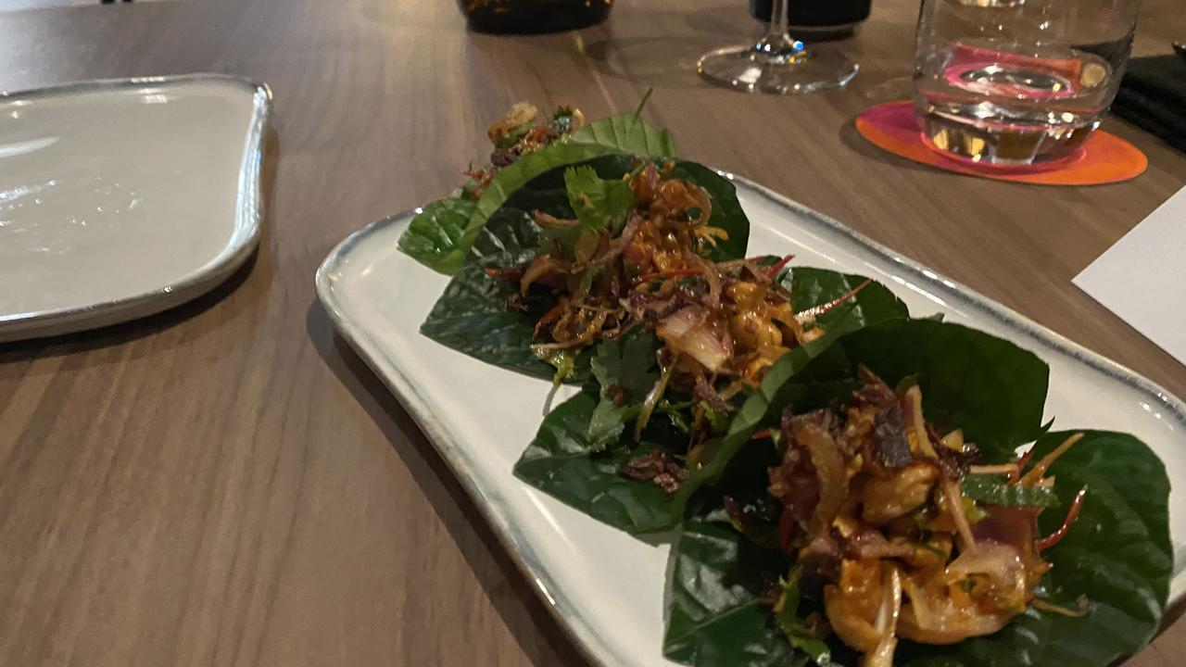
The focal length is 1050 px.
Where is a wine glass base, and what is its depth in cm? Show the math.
Location: (775, 70)
Opposite edges: (697, 68), (855, 72)
Apparent span = sqrt((855 - 697)^2 + (72 - 68)^2) = 158 px
Actual span ≈ 7.7 cm
Depth = focal length * actual span / apparent span = 1050 * 7.7 / 158 = 51.2 cm
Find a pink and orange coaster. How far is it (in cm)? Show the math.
Location: (1058, 172)
Opposite edges: (856, 130), (1141, 172)
Apparent span = sqrt((1141 - 856)^2 + (172 - 130)^2) = 288 px
Actual span ≈ 11.1 cm
Depth = focal length * actual span / apparent span = 1050 * 11.1 / 288 = 40.5 cm
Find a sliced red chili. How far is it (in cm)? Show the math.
Location: (834, 302)
Opposite edges: (796, 316), (872, 282)
Apparent span = sqrt((872 - 796)^2 + (316 - 282)^2) = 83 px
Actual span ≈ 2.1 cm
Depth = focal length * actual span / apparent span = 1050 * 2.1 / 83 = 26.6 cm
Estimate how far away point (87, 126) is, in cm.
40.6
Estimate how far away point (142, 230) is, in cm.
33.5
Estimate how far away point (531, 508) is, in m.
0.22
